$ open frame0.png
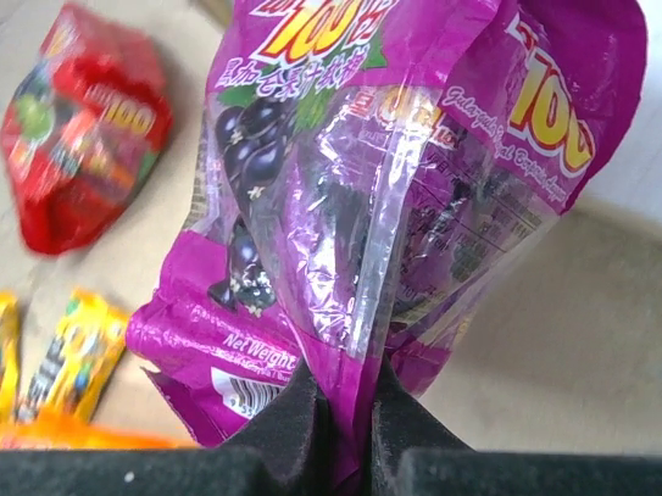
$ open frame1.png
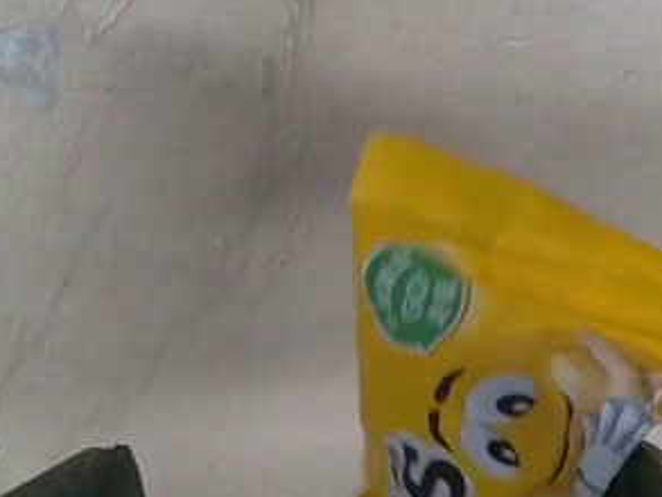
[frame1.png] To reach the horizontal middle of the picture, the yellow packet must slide left.
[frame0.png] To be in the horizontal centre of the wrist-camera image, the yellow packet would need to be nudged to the right.
